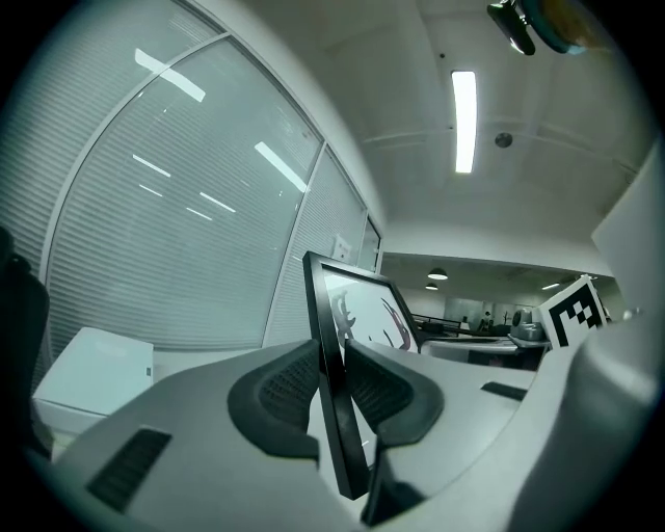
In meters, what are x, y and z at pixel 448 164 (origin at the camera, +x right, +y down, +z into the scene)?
(2.039, -1.793, 2.139)

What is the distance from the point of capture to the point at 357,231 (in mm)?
1991

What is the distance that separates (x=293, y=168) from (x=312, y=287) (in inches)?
43.85

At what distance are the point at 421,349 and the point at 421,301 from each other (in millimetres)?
7553

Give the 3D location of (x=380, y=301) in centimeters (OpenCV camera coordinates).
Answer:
(5.3, 4.1, 17.0)

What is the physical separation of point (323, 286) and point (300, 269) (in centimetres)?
105.5

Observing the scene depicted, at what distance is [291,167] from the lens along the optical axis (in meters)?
0.958

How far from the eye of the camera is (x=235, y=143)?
614 mm

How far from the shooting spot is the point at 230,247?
704 millimetres

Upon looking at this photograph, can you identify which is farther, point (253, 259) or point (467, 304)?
point (467, 304)

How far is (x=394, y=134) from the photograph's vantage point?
155.9 centimetres

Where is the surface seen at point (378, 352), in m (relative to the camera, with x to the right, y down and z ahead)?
(0.028, 0.053, 0.087)

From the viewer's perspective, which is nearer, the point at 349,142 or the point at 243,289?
the point at 243,289

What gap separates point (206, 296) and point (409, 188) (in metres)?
3.763

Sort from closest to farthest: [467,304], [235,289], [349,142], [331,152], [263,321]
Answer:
[235,289], [263,321], [331,152], [349,142], [467,304]

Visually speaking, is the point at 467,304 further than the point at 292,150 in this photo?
Yes

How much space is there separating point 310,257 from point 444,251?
123.79 inches

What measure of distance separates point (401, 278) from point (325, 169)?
5740 mm

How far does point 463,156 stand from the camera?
1280 millimetres

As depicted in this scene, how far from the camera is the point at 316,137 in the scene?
43.71 inches

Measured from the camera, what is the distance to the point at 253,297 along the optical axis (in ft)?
2.754

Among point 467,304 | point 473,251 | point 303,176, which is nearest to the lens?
point 303,176

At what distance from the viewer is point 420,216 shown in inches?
114.15
